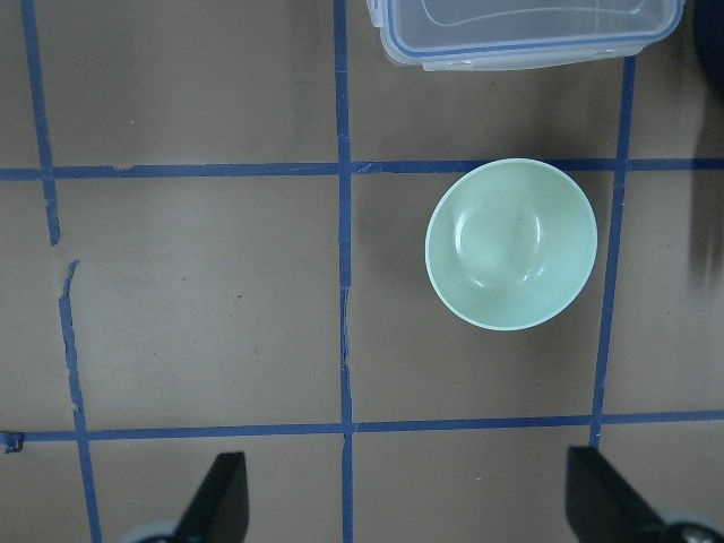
Compute the left/right, up/down and forward/back components of the move to the green bowl at (511, 240), in the hand frame. Measure in centimetres. -> Right 11.5 centimeters, up 5.2 centimeters, forward 30.3 centimeters
